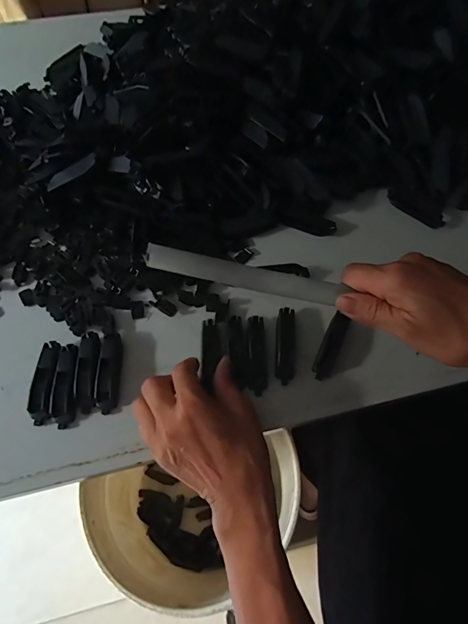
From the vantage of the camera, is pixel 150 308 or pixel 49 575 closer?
pixel 150 308

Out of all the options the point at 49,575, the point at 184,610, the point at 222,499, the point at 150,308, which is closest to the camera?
the point at 222,499

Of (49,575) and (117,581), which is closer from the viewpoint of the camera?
(117,581)

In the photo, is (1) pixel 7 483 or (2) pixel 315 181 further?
(2) pixel 315 181

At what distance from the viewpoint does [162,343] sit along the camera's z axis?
1.216 feet

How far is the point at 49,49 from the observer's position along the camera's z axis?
698 mm

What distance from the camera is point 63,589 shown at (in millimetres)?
737

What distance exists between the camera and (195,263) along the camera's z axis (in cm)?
28.2

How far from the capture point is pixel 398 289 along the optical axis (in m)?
0.246

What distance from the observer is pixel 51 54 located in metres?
0.702

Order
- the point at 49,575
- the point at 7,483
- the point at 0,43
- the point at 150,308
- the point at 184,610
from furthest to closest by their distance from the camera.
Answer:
the point at 49,575 > the point at 0,43 > the point at 184,610 > the point at 150,308 > the point at 7,483

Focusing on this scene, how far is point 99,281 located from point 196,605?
15.65 inches

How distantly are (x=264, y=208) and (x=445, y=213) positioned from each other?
0.223m

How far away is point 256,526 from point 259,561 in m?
0.023

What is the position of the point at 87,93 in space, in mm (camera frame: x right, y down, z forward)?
(-185, -277, 474)

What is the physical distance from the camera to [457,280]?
0.828ft

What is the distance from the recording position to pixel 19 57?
0.687m

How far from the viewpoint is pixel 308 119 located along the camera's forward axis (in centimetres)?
44.4

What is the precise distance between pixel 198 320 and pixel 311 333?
0.376 feet

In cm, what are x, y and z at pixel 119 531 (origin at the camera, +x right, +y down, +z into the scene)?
(-17.9, 34.4, 58.7)

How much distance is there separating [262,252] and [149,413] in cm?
22.3

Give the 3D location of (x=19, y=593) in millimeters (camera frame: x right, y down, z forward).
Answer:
(-420, 552, 734)

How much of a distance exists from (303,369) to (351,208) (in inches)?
8.69
